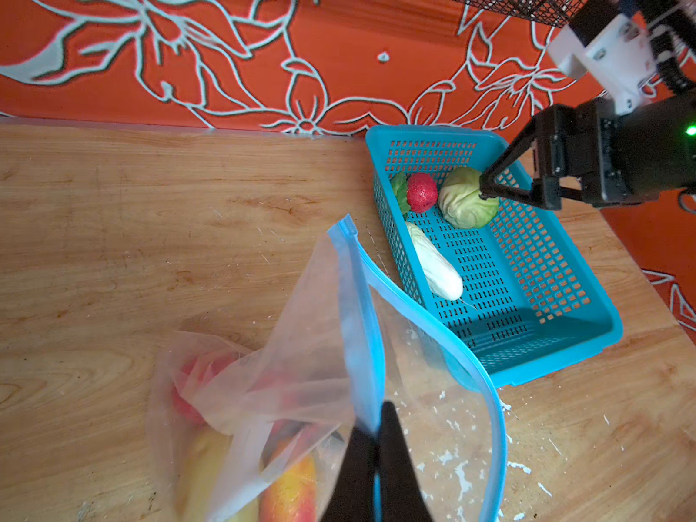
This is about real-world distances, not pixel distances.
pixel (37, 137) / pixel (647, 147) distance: 67.5cm
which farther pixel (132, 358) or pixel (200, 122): Pixel (200, 122)
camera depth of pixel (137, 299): 35.9cm
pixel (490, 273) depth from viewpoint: 47.0cm
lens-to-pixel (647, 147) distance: 17.4cm
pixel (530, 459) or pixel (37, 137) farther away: Pixel (37, 137)
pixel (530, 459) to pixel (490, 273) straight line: 24.2cm
